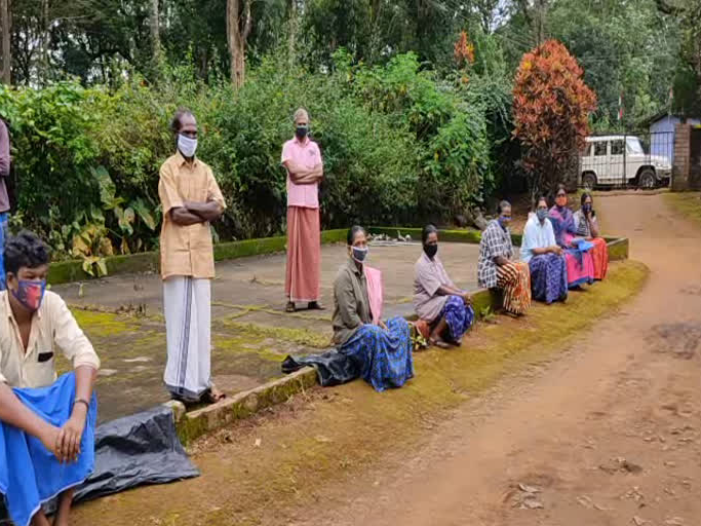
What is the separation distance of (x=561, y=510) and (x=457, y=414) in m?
1.60

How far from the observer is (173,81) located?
1254 centimetres

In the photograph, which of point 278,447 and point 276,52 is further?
point 276,52

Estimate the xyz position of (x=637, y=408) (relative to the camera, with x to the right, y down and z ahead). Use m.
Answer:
(2.29, 1.16, 5.83)

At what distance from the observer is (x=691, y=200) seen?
1977 cm

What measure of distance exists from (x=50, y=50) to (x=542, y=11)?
19011 millimetres

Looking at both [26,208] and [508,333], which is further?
[26,208]

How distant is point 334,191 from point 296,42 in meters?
6.72

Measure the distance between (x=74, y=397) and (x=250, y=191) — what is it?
9853mm

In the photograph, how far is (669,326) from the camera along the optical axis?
855cm

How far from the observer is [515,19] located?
33.8 m

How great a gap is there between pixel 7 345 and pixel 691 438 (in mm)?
4485

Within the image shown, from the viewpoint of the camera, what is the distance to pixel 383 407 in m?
5.39

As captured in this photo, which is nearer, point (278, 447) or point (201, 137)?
point (278, 447)

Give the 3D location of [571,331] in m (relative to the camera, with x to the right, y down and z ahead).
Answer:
(2.54, 0.78, 8.39)

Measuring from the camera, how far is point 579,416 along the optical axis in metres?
5.66

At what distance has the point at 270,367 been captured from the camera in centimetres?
560

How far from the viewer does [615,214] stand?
1869 cm

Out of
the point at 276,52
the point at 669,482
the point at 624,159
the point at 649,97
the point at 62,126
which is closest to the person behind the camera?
the point at 669,482

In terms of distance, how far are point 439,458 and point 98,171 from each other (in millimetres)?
6891

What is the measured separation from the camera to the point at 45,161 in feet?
30.2

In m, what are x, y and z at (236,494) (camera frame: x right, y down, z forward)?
(-0.62, 1.26, 3.97)

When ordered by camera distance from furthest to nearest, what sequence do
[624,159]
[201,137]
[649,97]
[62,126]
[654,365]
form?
[649,97]
[624,159]
[201,137]
[62,126]
[654,365]
